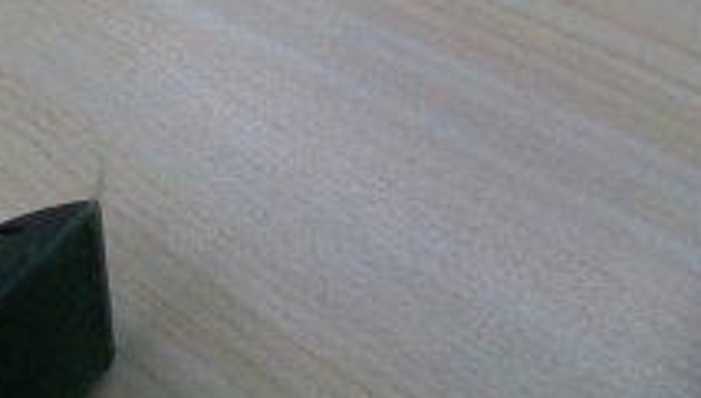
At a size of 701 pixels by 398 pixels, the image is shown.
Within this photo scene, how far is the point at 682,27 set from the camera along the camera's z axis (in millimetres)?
119

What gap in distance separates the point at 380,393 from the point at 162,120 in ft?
0.181

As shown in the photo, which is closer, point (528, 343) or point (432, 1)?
point (528, 343)

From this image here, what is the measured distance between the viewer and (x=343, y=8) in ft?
0.408

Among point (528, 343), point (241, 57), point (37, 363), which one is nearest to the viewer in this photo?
point (37, 363)

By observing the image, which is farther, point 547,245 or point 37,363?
point 547,245

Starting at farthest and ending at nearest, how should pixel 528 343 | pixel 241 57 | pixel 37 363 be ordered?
pixel 241 57, pixel 528 343, pixel 37 363

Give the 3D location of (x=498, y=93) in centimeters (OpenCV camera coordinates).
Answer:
(2.4, -1.7, 11.5)

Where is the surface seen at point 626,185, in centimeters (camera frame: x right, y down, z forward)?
(4.2, -0.2, 10.8)

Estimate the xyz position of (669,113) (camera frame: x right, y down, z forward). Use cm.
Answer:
(5.2, -1.4, 11.3)

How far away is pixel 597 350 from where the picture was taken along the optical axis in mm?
98

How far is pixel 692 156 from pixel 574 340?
1.43 inches

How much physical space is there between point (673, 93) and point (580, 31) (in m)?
0.019

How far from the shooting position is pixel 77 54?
0.402 feet

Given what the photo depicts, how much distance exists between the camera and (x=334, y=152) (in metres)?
0.112

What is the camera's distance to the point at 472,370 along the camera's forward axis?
0.097m

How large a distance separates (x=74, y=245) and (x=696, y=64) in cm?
9.9

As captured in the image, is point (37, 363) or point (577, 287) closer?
point (37, 363)

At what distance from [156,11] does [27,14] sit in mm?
23

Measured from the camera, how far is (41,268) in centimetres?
7.1

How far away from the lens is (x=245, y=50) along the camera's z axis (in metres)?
0.121

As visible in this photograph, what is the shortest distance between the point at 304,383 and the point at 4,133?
0.063 m

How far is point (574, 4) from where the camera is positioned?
12.2cm
